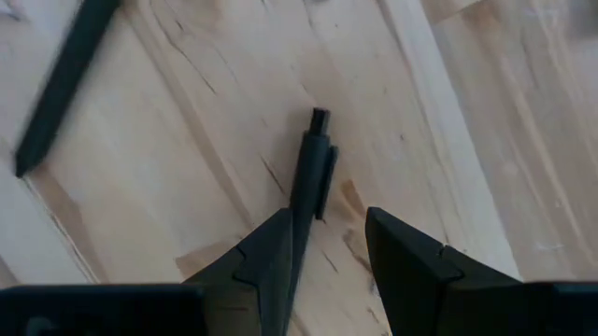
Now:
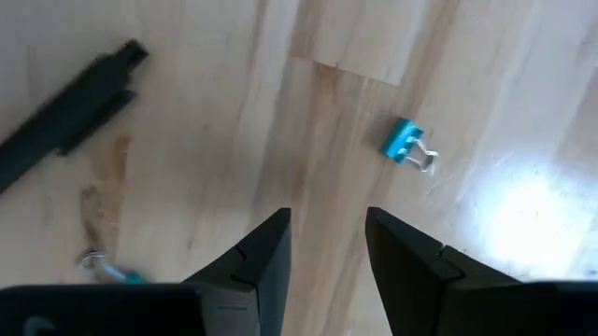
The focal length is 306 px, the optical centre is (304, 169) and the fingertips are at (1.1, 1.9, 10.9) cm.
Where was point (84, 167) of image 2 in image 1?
[335, 218]
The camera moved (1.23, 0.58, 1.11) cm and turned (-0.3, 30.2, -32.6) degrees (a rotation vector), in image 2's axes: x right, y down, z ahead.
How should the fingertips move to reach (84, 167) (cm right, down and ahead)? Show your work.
In image 1: (335, 218)
Lens distortion: small
With the camera's turn undone = (335, 218) rotated by (0.3, -30.2, 32.6) degrees = (138, 183)
Parallax in x = 138 - 84 = 54 px
Pixels from centre = 138 - 304 = -166 px
Depth = (focal length · move right - pixels from centre · move ahead) / parallax = (306 · 1.23 - (-166) · 1.11) / 54 = (376.38 - (-184.26)) / 54 = 560.64 / 54 = 10.4 cm
Right of the camera = (x - centre x) · depth / focal length = (84 - 304) · 10.4 / 306 = -7.5 cm
Down from the camera = (y - centre y) · depth / focal length = (167 - 169) · 10.4 / 306 = -0.1 cm
From the fingertips = (right, down, depth) - fingertips = (-7.5, -0.1, 10.4) - (1.1, 1.9, 10.9) = (-8.6, -2.0, -0.5) cm
Is that point where the fingertips would close? no
